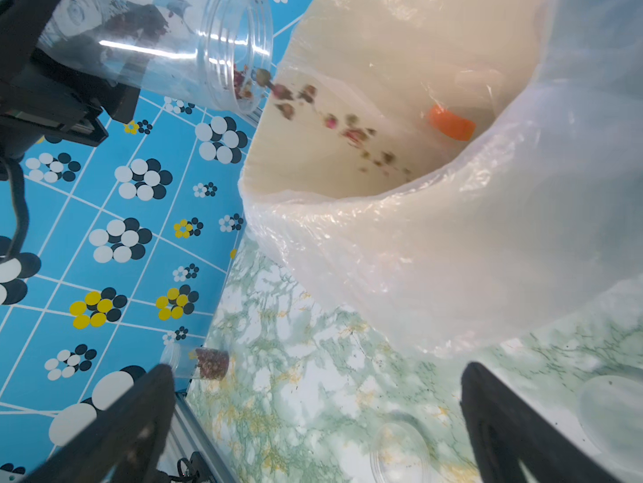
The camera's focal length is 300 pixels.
The moldy dried flower tea located at (328, 121), left of the hand or right of it? Tell me briefly.
Should be right.
Relative to the gripper, where exactly is the jar located at (153, 37): left/right, above/below, ahead/behind? Tell me briefly.
Estimate: 91 mm left, 95 mm up and 129 mm forward.
Is the bin located at (397, 237) to the gripper's left or to its right? Tell me briefly.
Right!
From the tips of the fingers, how far forward along the approach axis is the moldy dried flower tea located at (328, 121)? Tell me briefly.
222 mm in the pointing direction.
